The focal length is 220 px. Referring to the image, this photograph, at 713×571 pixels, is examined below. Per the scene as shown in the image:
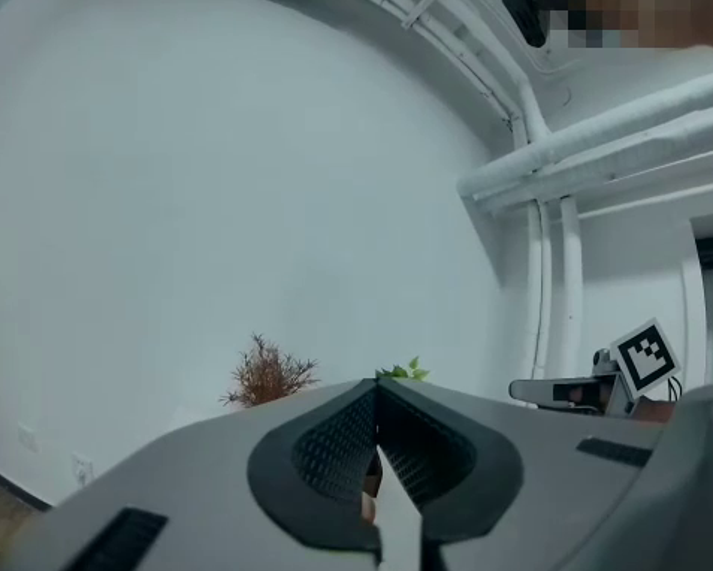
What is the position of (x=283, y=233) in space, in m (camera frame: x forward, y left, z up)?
(0.702, 0.237, 0.164)

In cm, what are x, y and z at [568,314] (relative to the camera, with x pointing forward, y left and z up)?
(76.0, -93.3, -14.4)

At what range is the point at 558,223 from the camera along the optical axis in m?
1.030

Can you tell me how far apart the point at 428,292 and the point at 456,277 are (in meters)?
0.226

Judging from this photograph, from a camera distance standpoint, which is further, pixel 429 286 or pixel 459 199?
pixel 459 199

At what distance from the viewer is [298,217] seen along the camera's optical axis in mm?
727

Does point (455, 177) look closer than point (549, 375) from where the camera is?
No

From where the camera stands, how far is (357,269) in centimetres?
82.3

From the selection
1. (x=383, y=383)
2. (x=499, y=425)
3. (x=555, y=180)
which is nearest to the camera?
(x=499, y=425)

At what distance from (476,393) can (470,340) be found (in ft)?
1.105

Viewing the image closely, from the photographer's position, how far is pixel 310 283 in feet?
2.412

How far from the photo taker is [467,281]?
1.126 metres

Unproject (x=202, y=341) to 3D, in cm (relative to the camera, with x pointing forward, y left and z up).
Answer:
(57.7, 43.8, -16.2)

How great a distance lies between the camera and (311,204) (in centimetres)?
75.1

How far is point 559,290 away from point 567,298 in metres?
0.252

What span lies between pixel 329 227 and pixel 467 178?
894 mm

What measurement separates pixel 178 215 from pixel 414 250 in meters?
0.877

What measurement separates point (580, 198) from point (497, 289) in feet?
2.546

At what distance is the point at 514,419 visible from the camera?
2.46 inches

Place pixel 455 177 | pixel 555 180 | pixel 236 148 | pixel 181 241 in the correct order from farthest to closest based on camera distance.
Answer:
pixel 455 177 → pixel 555 180 → pixel 236 148 → pixel 181 241

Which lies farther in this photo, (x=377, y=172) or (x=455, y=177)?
(x=455, y=177)

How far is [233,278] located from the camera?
0.629m

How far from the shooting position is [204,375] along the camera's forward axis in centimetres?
57.0
